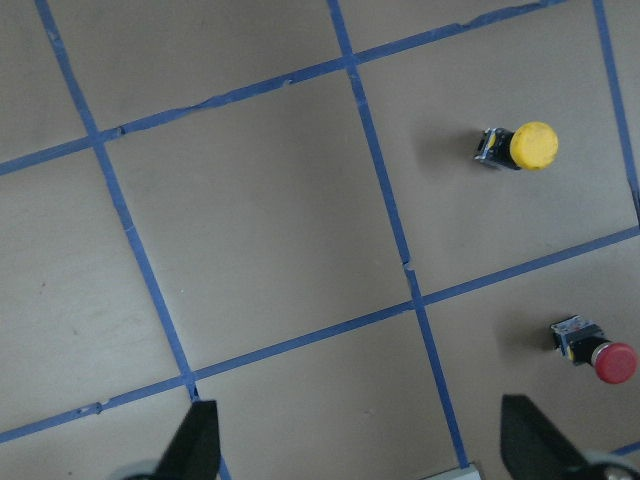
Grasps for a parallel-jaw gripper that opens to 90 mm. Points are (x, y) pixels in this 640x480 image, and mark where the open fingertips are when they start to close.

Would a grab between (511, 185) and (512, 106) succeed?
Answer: Yes

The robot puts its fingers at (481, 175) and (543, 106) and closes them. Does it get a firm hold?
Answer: Yes

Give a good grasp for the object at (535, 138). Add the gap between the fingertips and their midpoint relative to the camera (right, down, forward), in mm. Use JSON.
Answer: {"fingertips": [[516, 180], [520, 111]], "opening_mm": 58, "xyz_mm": [168, -81, 395]}

